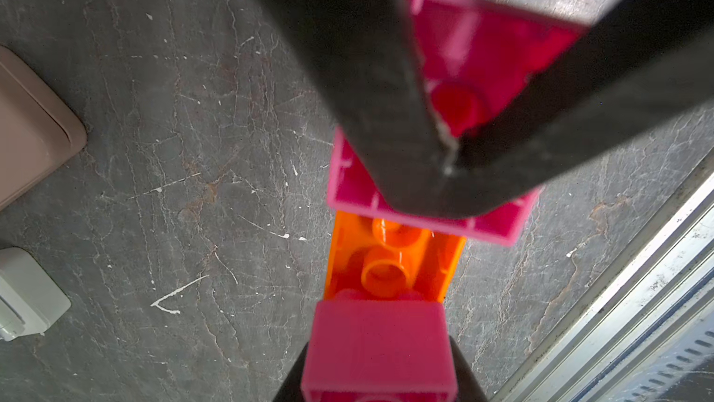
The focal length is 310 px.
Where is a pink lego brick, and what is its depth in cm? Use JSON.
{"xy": [378, 376], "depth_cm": 6.3}
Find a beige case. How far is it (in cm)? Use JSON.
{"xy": [7, 132], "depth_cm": 17.7}
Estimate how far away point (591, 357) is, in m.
0.28
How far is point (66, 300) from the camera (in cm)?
27.0
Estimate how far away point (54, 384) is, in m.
0.33
